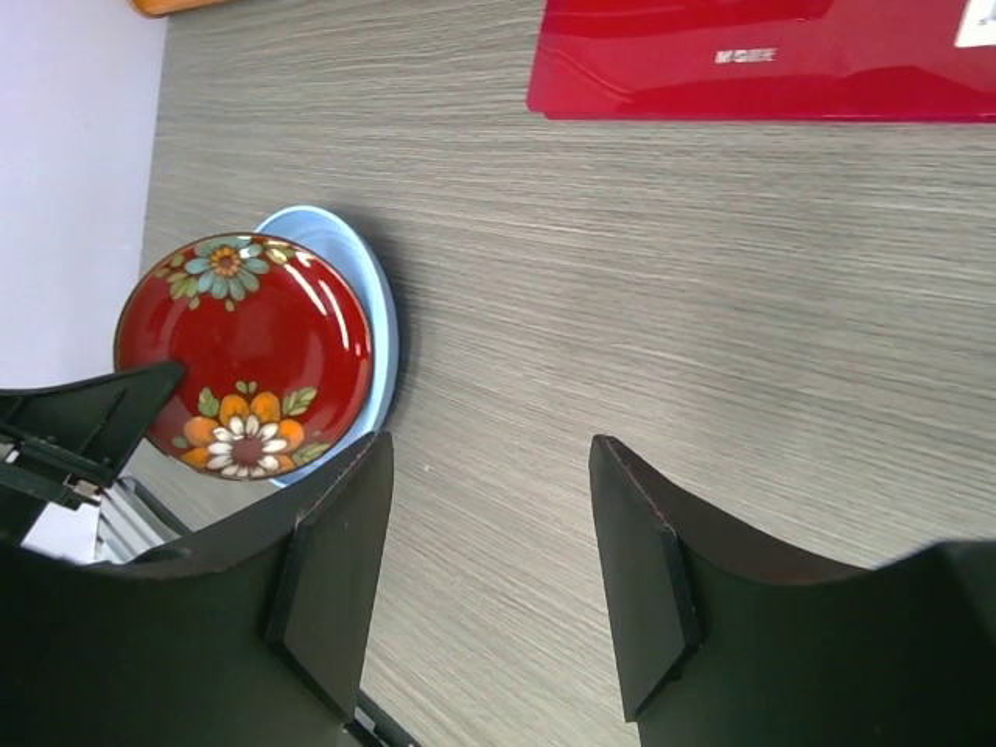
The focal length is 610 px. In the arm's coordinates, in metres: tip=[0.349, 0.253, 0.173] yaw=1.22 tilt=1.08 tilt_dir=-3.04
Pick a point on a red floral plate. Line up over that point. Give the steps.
Red floral plate: pixel (265, 326)
Going straight down, the gripper lands at: (712, 428)
Offset right in the picture ≈ -0.255 m
Offset up in the picture ≈ 0.057 m
Picture right, in the arm's axes = (cos(yaw), sin(yaw)) = (cos(1.22), sin(1.22)) = (0.344, 0.939)
Picture up, in the arm's axes = (-sin(yaw), cos(yaw)) = (-0.939, 0.344)
Move = offset right × picture right + offset up × picture up = -0.255 × (0.344, 0.939) + 0.057 × (-0.939, 0.344) = (-0.141, -0.220) m
New position = tip + move = (0.349, 0.253) + (-0.141, -0.220) = (0.208, 0.033) m
Length of the move = √((-0.141)² + (-0.220)²) = 0.261 m
Lined up to begin with (within 0.02 m)? 0.261 ≥ 0.02, so no
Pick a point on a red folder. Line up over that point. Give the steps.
Red folder: pixel (866, 61)
Going straight down, the gripper lands at: (712, 428)
Offset right in the picture ≈ 0.064 m
Offset up in the picture ≈ 0.140 m
Picture right, in the arm's axes = (cos(yaw), sin(yaw)) = (cos(1.22), sin(1.22)) = (0.344, 0.939)
Picture up, in the arm's axes = (-sin(yaw), cos(yaw)) = (-0.939, 0.344)
Move = offset right × picture right + offset up × picture up = 0.064 × (0.344, 0.939) + 0.140 × (-0.939, 0.344) = (-0.109, 0.108) m
New position = tip + move = (0.349, 0.253) + (-0.109, 0.108) = (0.240, 0.361) m
Length of the move = √((-0.109)² + 0.108²) = 0.153 m
Lined up to begin with (within 0.02 m)? 0.153 ≥ 0.02, so no
